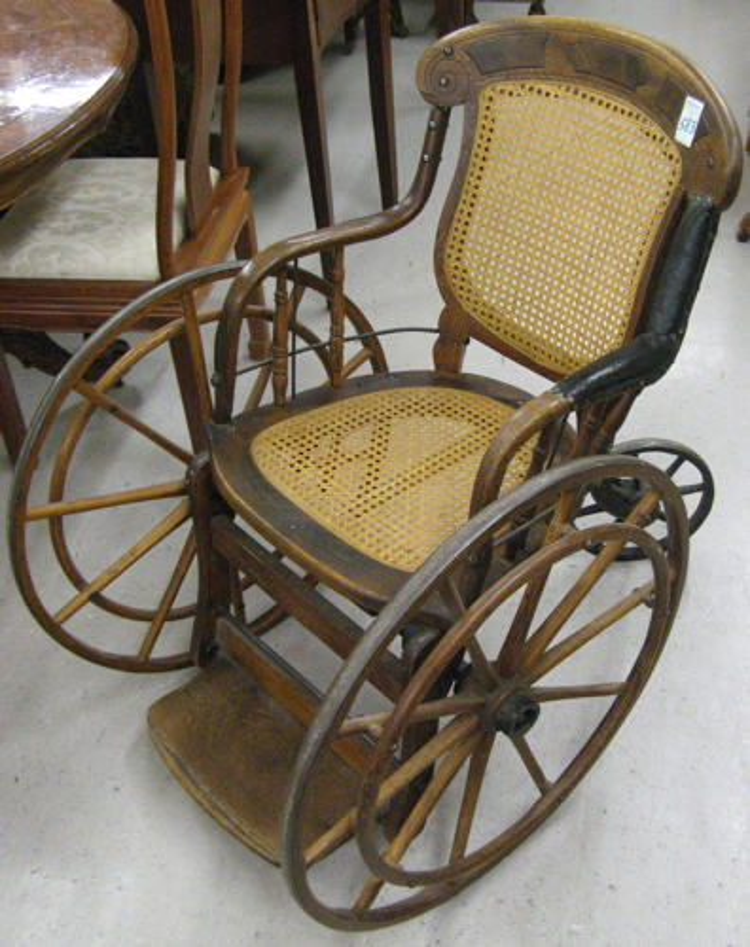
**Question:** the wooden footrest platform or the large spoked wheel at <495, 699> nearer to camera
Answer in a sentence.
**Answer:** Weighing the wooden footrest platform against the large spoked wheel at <495, 699> for camera distance, the nearer is the large spoked wheel.

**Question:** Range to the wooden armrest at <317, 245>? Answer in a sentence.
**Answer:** The scene depth at the wooden armrest at <317, 245> is 188 cm.

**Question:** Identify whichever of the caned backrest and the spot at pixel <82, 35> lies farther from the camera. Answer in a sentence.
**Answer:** For the caned backrest versus the spot at pixel <82, 35>, the deeper object is the spot at pixel <82, 35>.

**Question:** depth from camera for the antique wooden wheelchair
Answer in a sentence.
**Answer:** The antique wooden wheelchair sits 185 cm from the camera.

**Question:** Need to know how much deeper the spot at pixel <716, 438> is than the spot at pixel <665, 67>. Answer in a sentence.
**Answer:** Seen from the camera, the spot at pixel <716, 438> lies further off than the spot at pixel <665, 67> by about 83 cm.

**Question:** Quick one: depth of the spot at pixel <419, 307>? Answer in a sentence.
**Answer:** Along the camera's viewing axis, the spot at pixel <419, 307> is 292 cm out.

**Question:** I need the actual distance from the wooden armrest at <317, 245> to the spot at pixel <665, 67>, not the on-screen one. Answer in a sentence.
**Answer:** Taking depth into account, the wooden armrest at <317, 245> and the spot at pixel <665, 67> are 48 cm apart.

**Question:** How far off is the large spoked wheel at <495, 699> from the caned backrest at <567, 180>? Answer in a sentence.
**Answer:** Measured in 3D, the distance from the caned backrest at <567, 180> to the large spoked wheel at <495, 699> is 67 cm.

